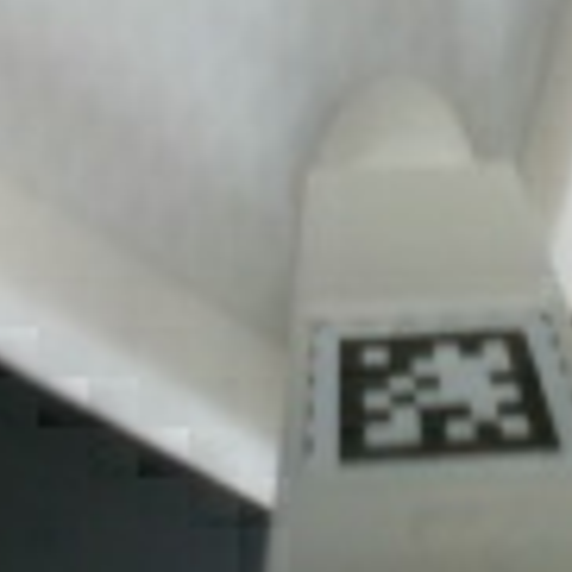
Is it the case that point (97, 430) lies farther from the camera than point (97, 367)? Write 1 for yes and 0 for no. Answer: 1
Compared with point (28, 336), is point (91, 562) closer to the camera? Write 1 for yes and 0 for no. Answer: 0
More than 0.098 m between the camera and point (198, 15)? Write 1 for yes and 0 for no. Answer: 1
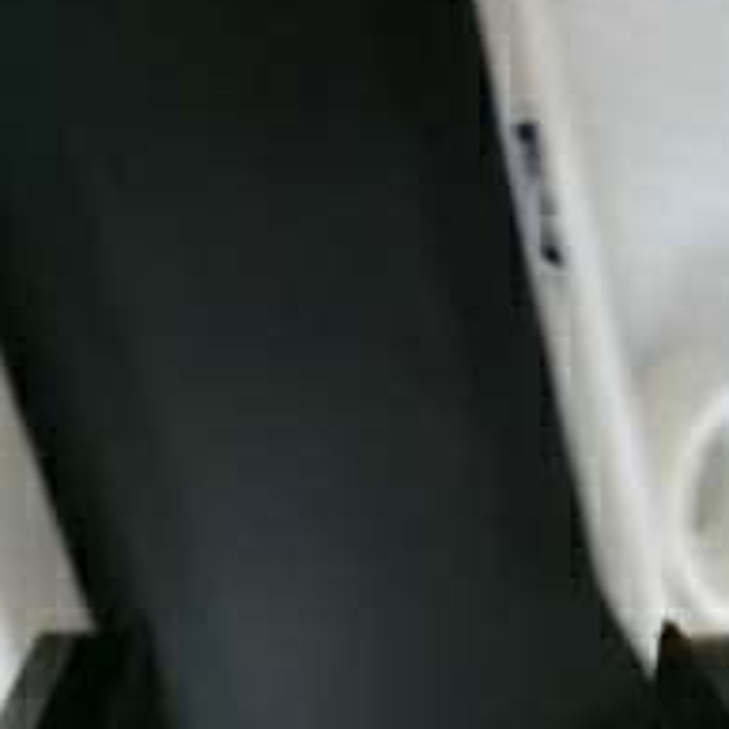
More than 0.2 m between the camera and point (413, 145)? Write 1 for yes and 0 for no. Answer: 0
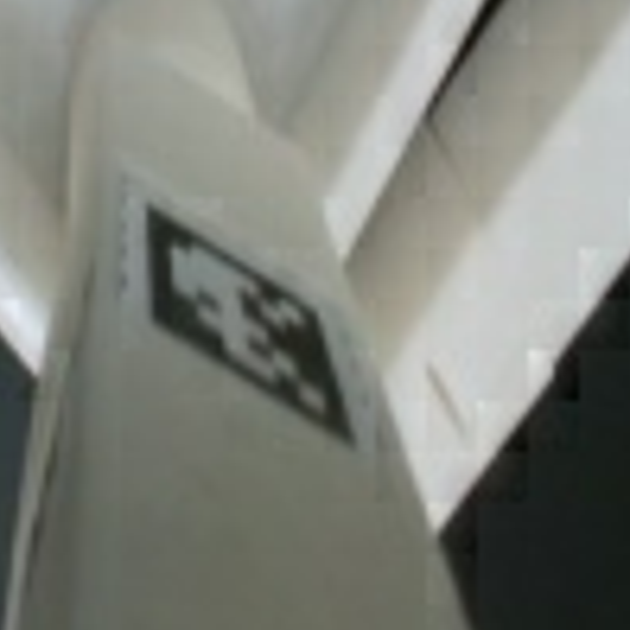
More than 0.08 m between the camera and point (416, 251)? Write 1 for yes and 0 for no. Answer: 1
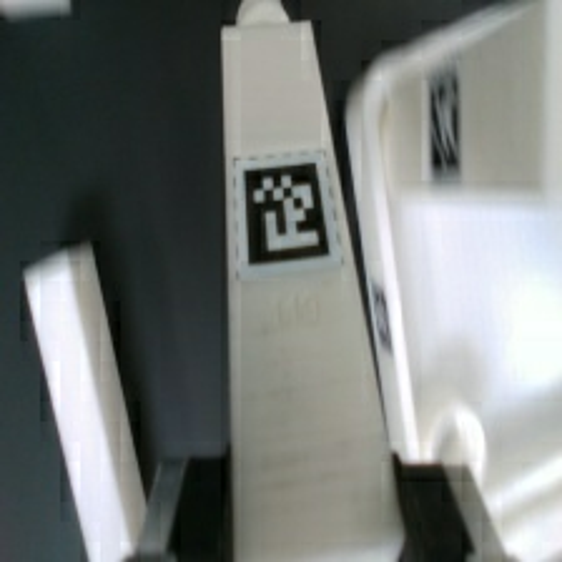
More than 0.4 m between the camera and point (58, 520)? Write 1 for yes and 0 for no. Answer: 0
